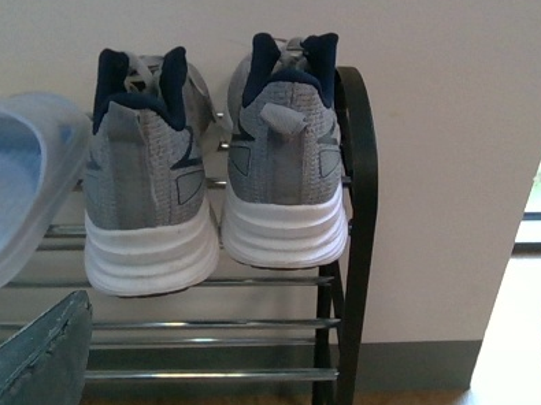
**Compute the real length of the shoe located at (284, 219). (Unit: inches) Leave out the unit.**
5.1

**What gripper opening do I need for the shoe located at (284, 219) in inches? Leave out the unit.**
2.6

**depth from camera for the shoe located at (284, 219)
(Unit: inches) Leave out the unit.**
12.1

